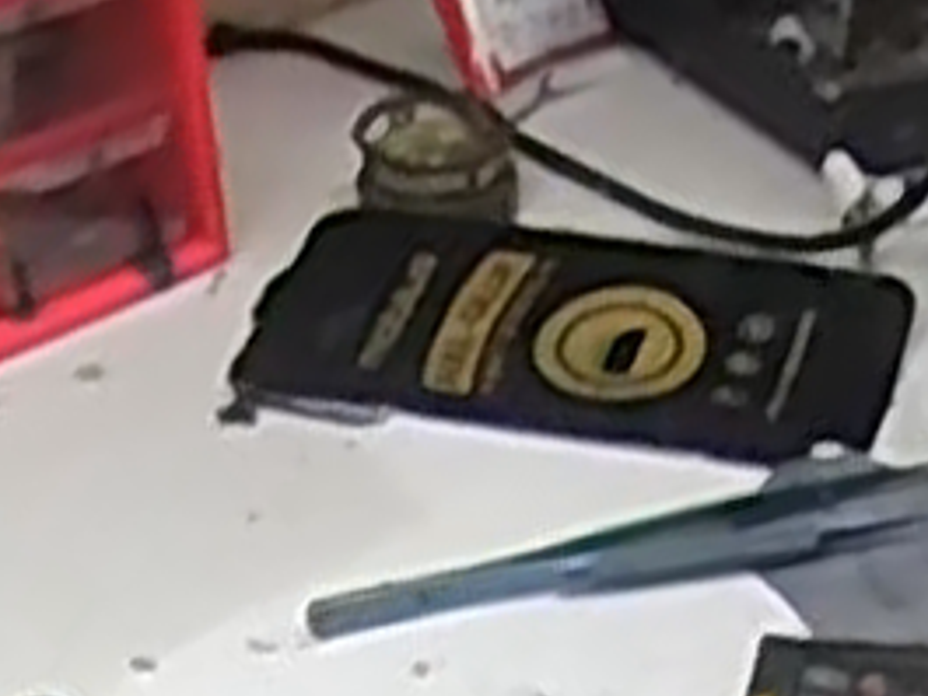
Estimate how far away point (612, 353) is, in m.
0.541
